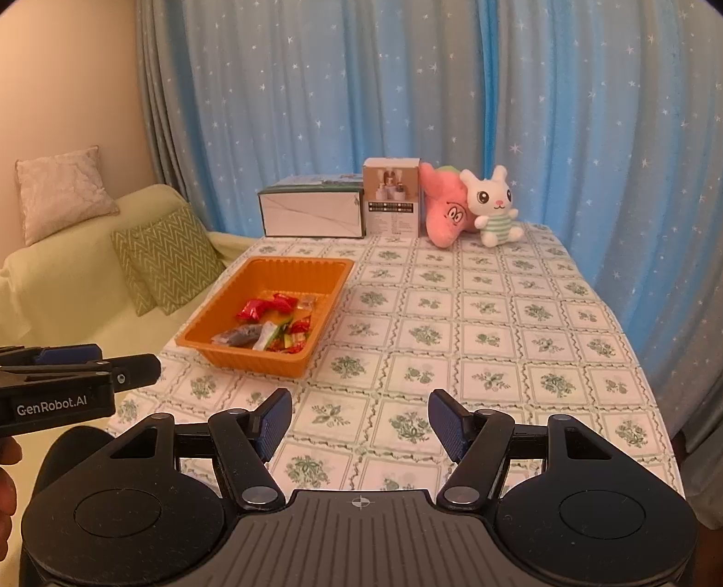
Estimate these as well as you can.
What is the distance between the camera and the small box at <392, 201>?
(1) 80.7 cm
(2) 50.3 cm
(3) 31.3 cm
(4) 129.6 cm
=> (1) 80.7 cm
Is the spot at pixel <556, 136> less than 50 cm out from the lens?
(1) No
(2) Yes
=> (1) No
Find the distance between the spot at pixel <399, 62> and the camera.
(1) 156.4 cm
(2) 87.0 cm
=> (2) 87.0 cm
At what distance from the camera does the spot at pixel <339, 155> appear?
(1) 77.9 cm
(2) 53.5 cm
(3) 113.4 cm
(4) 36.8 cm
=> (3) 113.4 cm
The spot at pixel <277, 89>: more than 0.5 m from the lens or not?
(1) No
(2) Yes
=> (2) Yes
